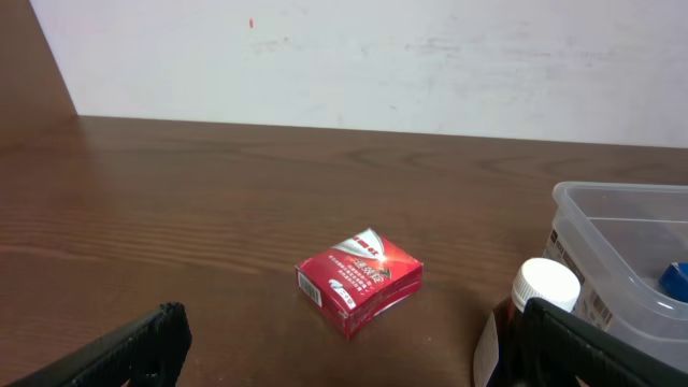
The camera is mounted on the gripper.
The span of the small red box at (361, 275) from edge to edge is 8 centimetres.
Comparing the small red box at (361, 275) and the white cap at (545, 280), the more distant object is the small red box.
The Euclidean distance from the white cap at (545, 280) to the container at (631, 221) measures 19 centimetres.
